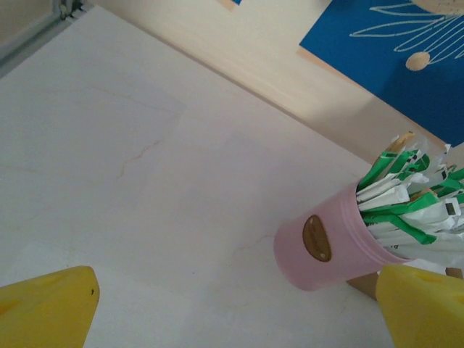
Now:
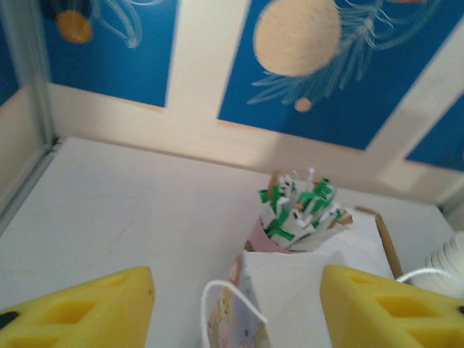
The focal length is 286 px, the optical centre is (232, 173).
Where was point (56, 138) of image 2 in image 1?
[80, 3]
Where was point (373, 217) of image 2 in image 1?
hidden
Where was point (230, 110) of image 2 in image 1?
[322, 38]
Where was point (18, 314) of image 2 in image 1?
on the gripper
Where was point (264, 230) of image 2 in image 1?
[362, 211]
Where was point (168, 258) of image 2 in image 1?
[196, 205]
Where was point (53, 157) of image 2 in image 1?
[70, 24]
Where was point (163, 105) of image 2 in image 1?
[238, 1]
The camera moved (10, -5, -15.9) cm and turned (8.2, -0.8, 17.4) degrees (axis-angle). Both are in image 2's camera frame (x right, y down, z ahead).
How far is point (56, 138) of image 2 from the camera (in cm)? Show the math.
In image 1: (80, 3)
Lens distortion: small
With the camera's turn undone = (80, 3) rotated by (-8.2, 0.8, -17.4) degrees = (59, 102)
Disparity in y = 102 - 138 = -36 px
Pixels from centre = 102 - 173 = -71 px
Depth = (focal length * move down - pixels from centre * move ahead) / disparity = (286 * (-5) - (-71) * (-15.9)) / (-36) = (-1430 - 1128.9) / (-36) = -2558.9 / (-36) = 71.1 cm
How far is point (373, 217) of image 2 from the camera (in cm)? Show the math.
In image 1: hidden, so can't triangulate
Depth: about 71.6 cm
